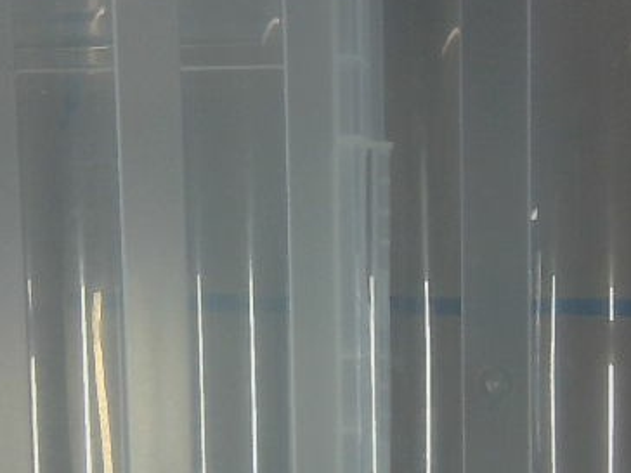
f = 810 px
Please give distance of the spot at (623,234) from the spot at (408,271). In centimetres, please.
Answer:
I get 12.4 cm.
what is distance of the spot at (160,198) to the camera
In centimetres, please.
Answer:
34.5 cm from the camera.
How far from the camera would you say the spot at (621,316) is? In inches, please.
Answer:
The camera is 17.5 in from the spot at (621,316).
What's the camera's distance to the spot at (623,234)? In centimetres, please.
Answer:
Roughly 44.4 cm from the viewpoint.
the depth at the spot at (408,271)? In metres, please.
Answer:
Around 0.460 m.
